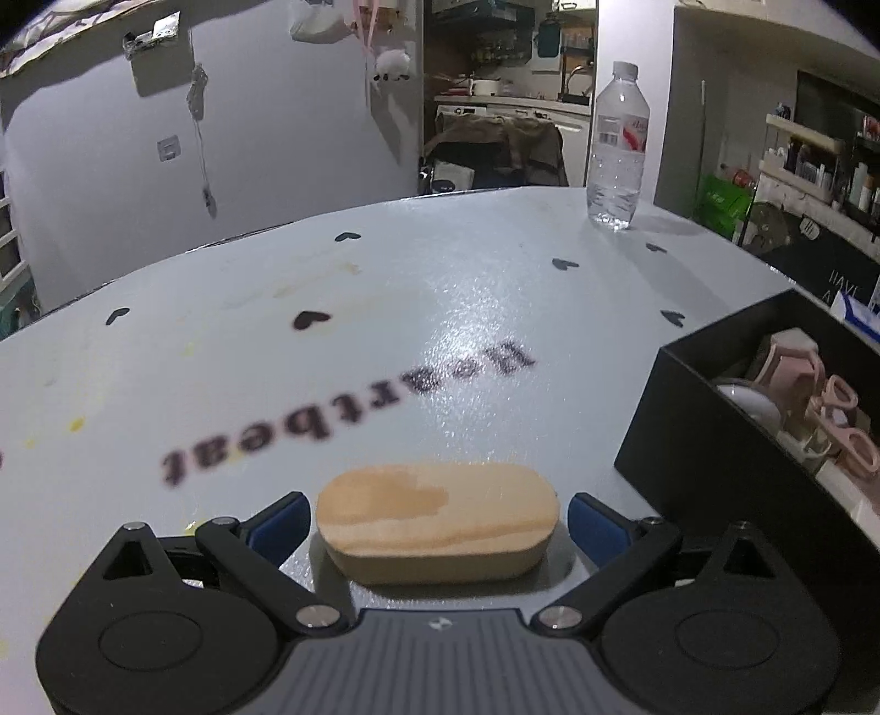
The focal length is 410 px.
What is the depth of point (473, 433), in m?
0.20
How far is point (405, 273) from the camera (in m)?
0.33
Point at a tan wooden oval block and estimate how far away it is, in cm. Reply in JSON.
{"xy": [395, 522], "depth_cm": 13.0}
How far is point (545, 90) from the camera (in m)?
2.12
